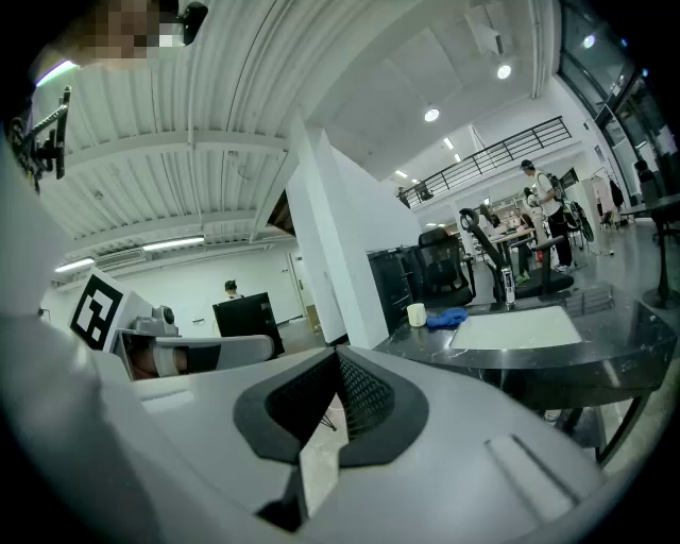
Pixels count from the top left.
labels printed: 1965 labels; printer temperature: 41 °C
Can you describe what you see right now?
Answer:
I see a wide fisheye view of a bright indoor workspace with a white ceiling, a dark glossy table, office chairs and a few people in the background, with my gripper in front.
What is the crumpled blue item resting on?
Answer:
It is resting on the dark glossy table.
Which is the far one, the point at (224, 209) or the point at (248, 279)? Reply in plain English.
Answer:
The point at (248, 279) is the farther one.
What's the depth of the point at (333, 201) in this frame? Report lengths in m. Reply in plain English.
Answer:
1.13m or so.
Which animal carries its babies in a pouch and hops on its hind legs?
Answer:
A kangaroo
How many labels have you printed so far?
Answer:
1965 labels
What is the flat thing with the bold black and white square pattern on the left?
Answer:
It is a square visual marker, like the tags cameras use for tracking.
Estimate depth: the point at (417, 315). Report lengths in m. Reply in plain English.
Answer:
0.69m.
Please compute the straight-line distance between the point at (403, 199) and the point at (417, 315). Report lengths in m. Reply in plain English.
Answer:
The distance is about 6.23m.
